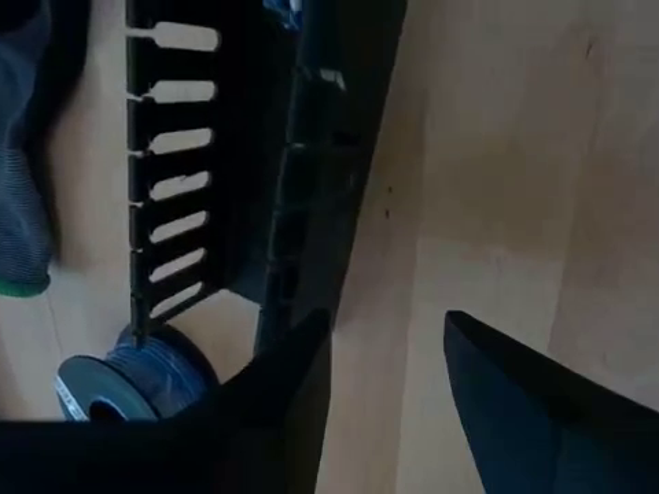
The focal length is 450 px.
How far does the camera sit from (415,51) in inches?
4.75

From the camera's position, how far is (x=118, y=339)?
8.99 inches

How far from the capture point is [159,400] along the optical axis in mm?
183

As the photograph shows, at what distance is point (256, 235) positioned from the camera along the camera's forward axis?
0.160m

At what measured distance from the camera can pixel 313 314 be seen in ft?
0.328

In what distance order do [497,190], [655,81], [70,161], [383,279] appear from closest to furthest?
[655,81] → [497,190] → [383,279] → [70,161]

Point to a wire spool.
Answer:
[136, 382]

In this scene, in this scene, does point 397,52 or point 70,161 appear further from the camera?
point 70,161

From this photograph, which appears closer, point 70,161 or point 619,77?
point 619,77

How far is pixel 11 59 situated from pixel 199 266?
108 millimetres

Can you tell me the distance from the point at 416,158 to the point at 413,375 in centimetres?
7.6

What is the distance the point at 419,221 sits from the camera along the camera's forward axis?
13.6 cm

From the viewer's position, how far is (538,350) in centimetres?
13.2

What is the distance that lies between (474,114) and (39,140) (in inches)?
7.49

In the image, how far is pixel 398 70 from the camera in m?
0.124

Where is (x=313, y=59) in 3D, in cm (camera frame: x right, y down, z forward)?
(-0.3, -4.1, 9.8)

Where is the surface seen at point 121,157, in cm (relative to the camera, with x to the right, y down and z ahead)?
(-8.5, -3.7, 18.6)

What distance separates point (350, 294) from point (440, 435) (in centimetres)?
6.2
